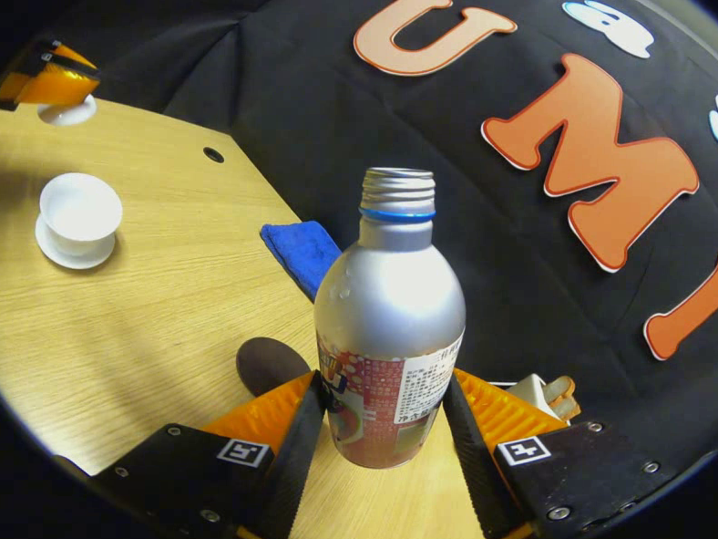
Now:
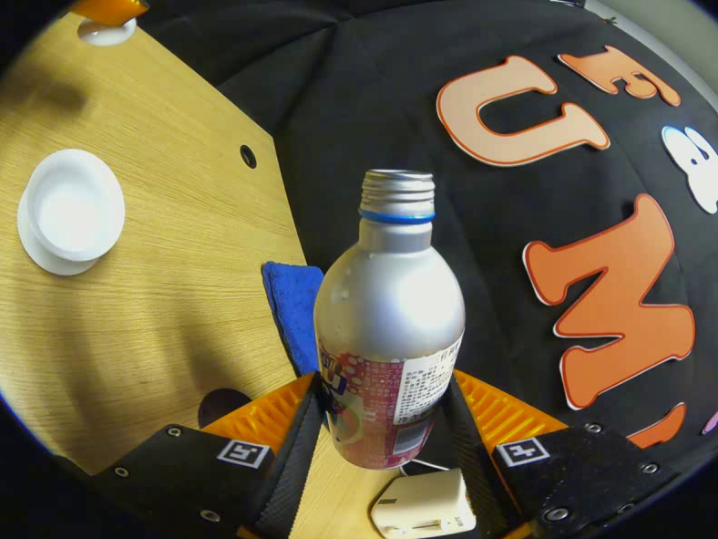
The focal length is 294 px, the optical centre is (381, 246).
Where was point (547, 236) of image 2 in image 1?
[497, 112]
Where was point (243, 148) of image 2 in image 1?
[206, 149]
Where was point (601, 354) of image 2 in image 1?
[606, 203]
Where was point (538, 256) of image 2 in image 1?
[496, 131]
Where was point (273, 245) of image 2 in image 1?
[264, 215]
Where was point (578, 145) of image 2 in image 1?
[489, 35]
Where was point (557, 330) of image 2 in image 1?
[549, 190]
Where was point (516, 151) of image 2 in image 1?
[437, 57]
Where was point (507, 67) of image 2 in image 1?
[403, 0]
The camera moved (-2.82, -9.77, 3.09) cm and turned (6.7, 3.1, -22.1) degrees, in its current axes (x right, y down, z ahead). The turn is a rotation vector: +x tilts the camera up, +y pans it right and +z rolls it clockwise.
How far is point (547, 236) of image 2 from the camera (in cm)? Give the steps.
Match in image 1: (497, 112)
Lens distortion: too large to triangulate
Estimated depth ≈ 43.6 cm
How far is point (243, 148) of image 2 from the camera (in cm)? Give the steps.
Match in image 1: (206, 149)
Lens distortion: too large to triangulate
Estimated depth ≈ 56.9 cm
